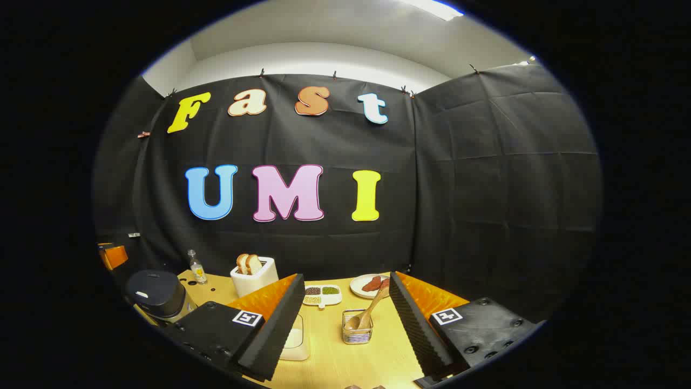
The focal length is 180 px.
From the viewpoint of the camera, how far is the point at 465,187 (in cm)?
78.0

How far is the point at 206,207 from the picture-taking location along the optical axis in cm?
67.4

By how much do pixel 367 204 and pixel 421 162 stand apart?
531 millimetres

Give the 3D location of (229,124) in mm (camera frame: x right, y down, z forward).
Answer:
(-640, -472, 717)

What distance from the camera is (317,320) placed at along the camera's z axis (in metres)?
0.430

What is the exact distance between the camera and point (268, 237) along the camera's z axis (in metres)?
0.790

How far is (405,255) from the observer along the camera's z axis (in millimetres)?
1035

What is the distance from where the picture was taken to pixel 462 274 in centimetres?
68.4

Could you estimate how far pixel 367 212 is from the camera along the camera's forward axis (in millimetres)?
954

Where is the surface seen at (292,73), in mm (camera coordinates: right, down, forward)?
(-383, -1047, 904)

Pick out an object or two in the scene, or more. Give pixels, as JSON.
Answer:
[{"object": "wire chopstick holder", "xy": [357, 328]}]

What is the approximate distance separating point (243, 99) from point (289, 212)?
83.5 cm

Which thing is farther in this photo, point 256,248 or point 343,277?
point 343,277

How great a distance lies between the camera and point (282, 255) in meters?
0.807

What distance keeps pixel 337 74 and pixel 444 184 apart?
120.7 cm

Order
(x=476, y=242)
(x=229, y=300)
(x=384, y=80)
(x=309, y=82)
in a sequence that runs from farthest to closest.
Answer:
(x=384, y=80), (x=309, y=82), (x=476, y=242), (x=229, y=300)

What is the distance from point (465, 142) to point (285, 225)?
3.718 ft

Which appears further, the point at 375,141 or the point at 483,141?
the point at 375,141
